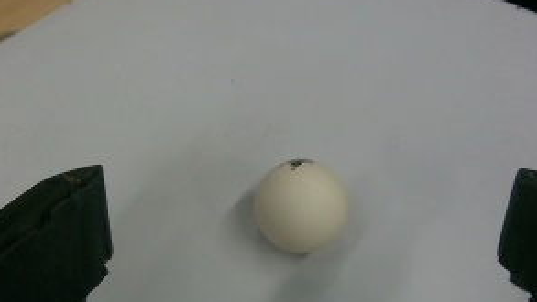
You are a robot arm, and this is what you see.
Find the depth of the cream ball. About 155 mm.
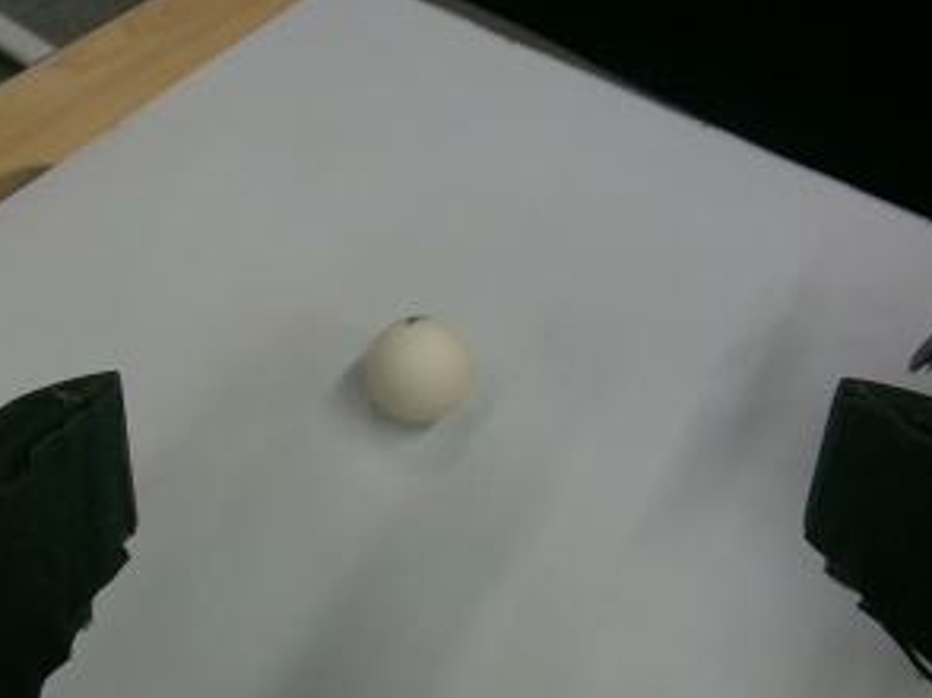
Find the depth of the smooth round ball. About 245 mm.
